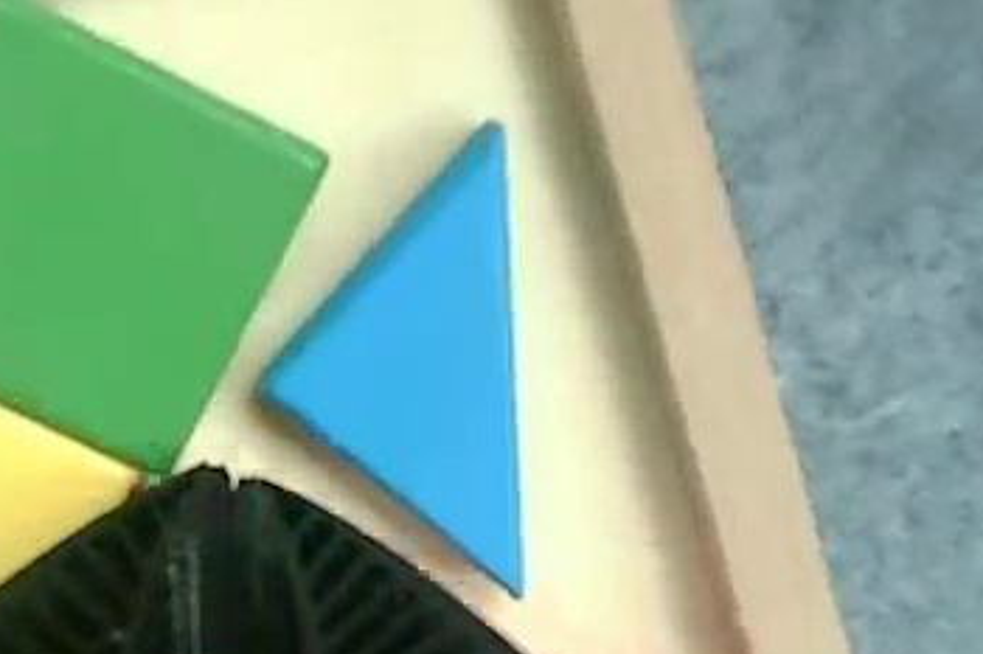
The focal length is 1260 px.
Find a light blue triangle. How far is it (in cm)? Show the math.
Location: (400, 371)
Opposite edges: (270, 368), (511, 358)
Span in pixels = √((511 - 270)² + (368 - 358)²) = 241 px
Physical span ≈ 2.3 cm
Depth = focal length × physical span / span in pixels = 1260 × 2.3 / 241 = 12.0 cm
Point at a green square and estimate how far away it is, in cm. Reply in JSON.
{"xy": [80, 225], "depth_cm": 11.7}
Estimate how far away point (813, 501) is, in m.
0.14
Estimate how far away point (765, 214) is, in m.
0.13
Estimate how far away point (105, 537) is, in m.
0.11
